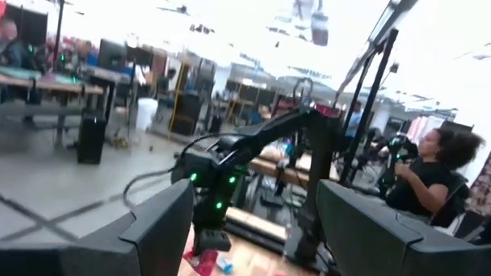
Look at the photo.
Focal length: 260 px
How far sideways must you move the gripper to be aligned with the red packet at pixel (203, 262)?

2.7 in left.

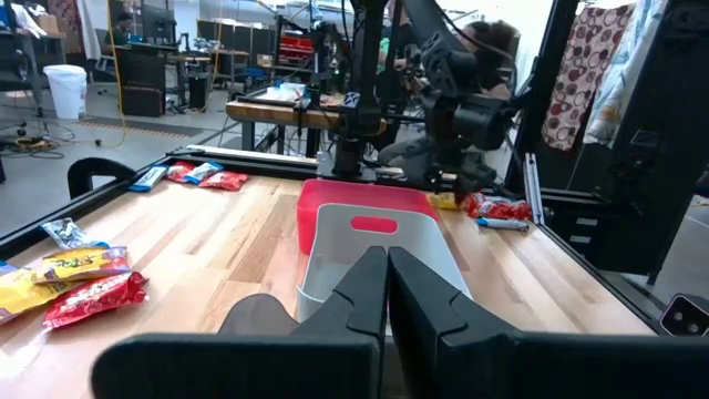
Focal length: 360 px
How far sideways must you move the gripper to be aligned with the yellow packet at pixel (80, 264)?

11.7 in left.

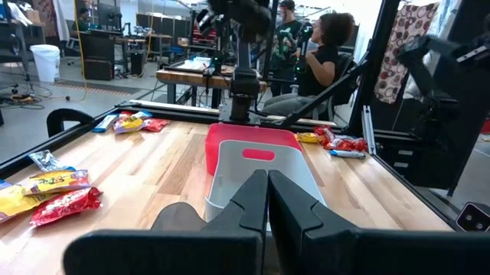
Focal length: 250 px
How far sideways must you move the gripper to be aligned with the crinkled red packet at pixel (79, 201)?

9.4 in left.

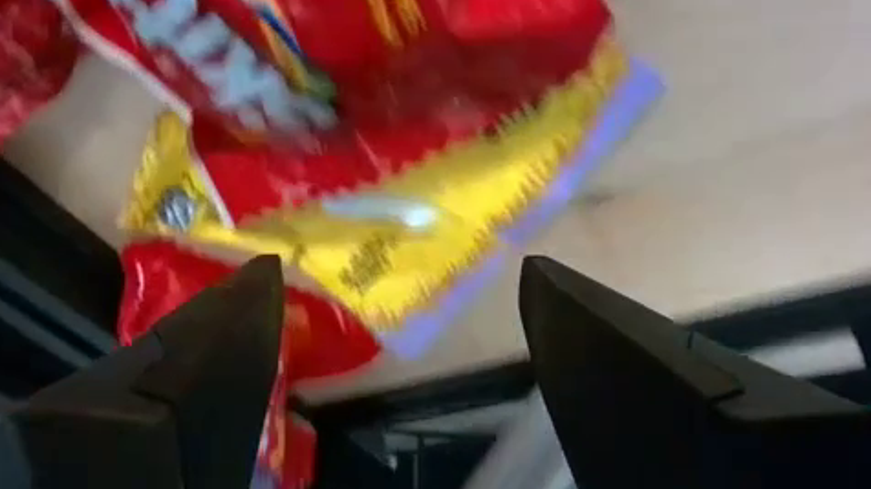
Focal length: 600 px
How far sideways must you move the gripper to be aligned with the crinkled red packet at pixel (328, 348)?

0.7 in left.

